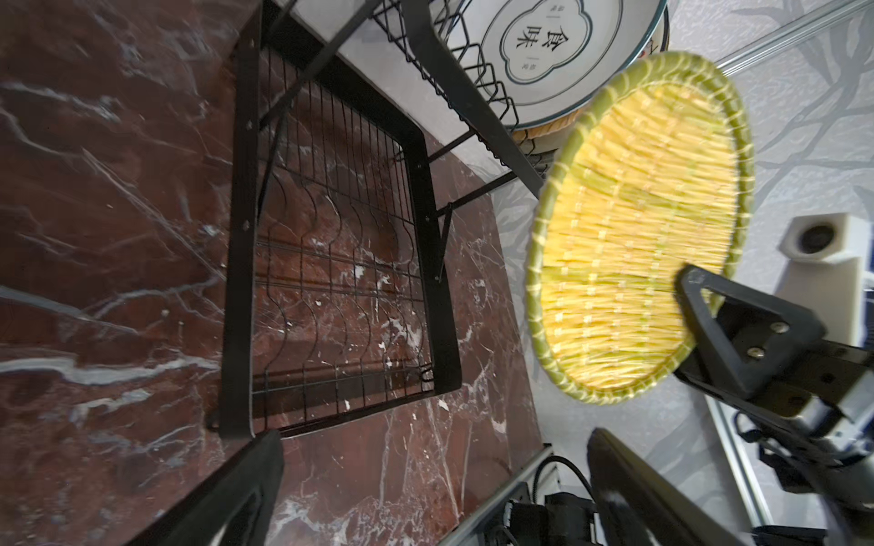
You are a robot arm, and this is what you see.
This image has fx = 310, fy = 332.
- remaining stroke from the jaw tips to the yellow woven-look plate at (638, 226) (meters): 0.11
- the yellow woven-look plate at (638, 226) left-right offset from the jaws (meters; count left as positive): -0.12
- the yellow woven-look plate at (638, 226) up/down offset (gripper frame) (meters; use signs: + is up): 0.03
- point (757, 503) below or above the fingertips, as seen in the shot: below
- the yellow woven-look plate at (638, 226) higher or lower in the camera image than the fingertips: higher
